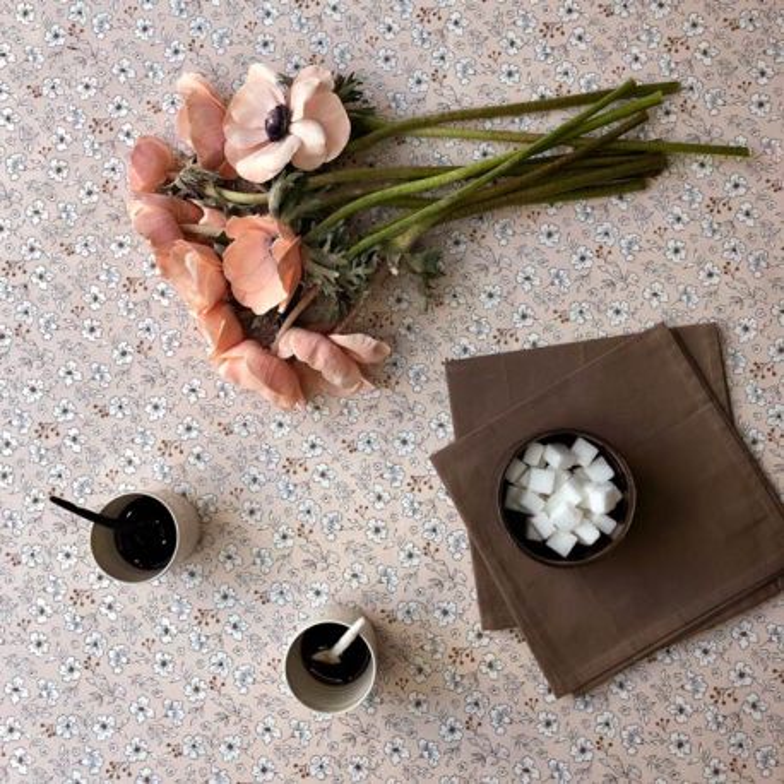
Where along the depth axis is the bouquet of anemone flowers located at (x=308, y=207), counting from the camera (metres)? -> I'd say 1.047 m.
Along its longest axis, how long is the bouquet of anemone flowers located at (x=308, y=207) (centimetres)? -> Roughly 41.0 cm.
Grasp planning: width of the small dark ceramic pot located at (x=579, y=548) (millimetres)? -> 95 mm
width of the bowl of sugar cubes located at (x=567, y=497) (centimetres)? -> The bowl of sugar cubes located at (x=567, y=497): about 9.1 cm.
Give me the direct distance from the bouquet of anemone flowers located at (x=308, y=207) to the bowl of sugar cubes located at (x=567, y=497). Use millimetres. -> Somewhere around 263 mm.
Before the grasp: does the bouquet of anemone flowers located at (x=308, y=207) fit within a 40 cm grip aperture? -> Yes.
